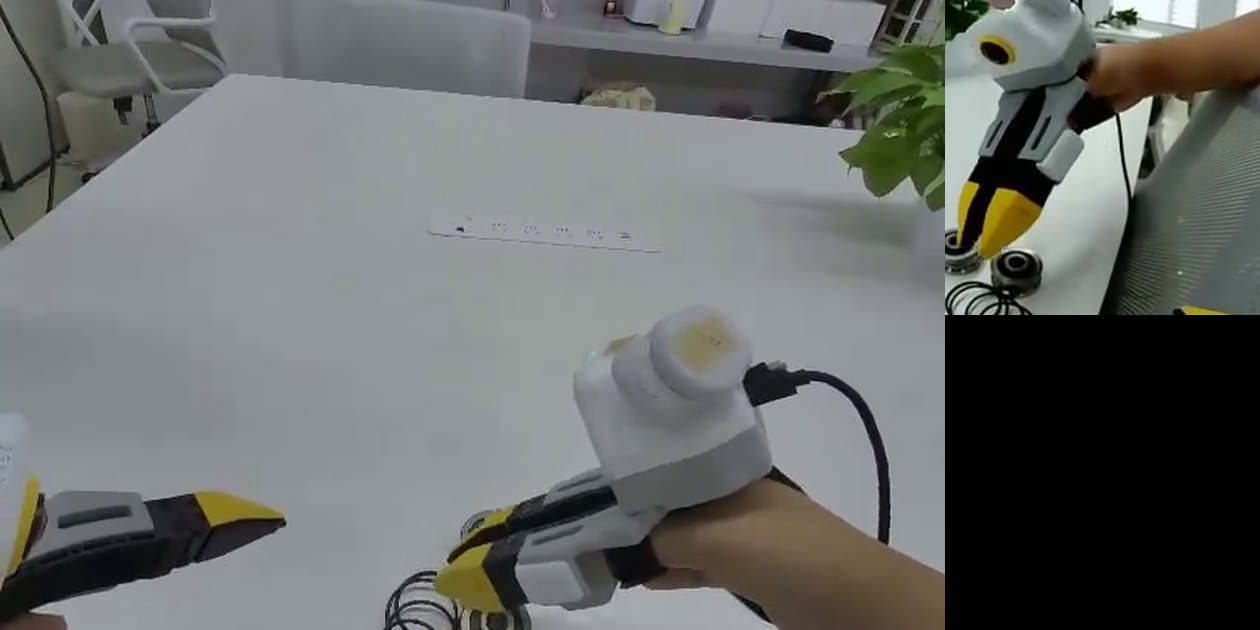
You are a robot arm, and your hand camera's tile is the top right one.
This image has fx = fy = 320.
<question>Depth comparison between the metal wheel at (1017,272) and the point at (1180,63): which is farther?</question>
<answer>the point at (1180,63)</answer>
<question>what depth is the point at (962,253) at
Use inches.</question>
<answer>roughly 9.1 in</answer>
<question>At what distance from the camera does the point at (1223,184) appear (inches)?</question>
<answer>roughly 9.9 in</answer>
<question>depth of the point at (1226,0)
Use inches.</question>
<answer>roughly 200.3 in</answer>
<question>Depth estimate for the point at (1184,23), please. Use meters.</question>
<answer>roughly 5.431 m</answer>
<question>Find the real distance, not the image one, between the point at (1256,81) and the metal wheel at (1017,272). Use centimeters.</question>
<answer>roughly 28.9 cm</answer>
